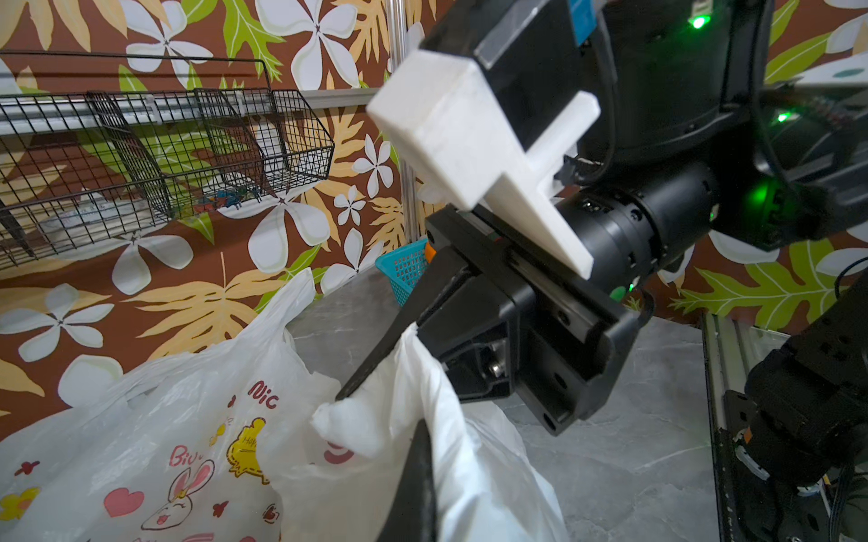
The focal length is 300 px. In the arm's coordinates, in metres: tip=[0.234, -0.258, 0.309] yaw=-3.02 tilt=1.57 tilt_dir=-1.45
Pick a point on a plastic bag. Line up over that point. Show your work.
Plastic bag: at (209, 452)
Going straight down, the gripper lands at: (432, 439)
Gap right in the picture ≈ -0.274 m
Gap up in the picture ≈ 0.172 m (as if seen from straight overhead; perspective puts the point's pixel below the landing spot)
Picture right, in the arm's axes = (cos(yaw), sin(yaw)) = (cos(-3.02), sin(-3.02)) = (-0.993, -0.121)
Picture up, in the arm's axes = (-sin(yaw), cos(yaw)) = (0.121, -0.993)
Move = gap right × picture right + gap up × picture up = -0.274 × (-0.993, -0.121) + 0.172 × (0.121, -0.993) = (0.293, -0.138) m
Goal = tip + move = (0.234, -0.258) + (0.293, -0.138) = (0.527, -0.396) m
Length of the move = √(0.293² + (-0.138)²) = 0.324 m
Lined up already (within 0.02 m)? 0.324 ≥ 0.02, so no
